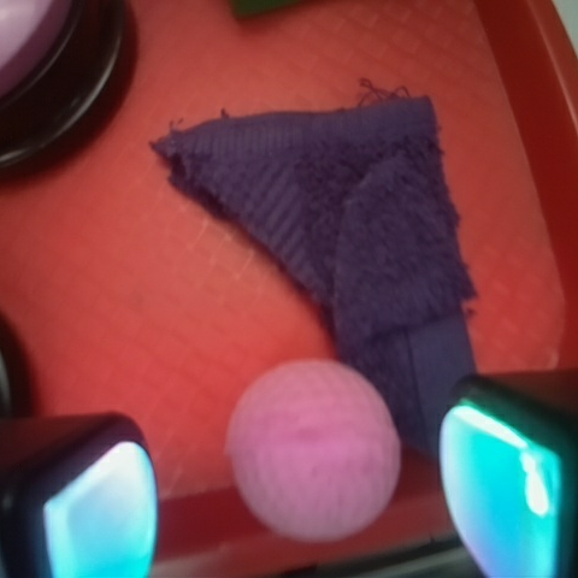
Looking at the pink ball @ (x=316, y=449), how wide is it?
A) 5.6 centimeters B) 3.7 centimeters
B)
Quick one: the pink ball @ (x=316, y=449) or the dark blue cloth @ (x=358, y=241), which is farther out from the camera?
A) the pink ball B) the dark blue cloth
B)
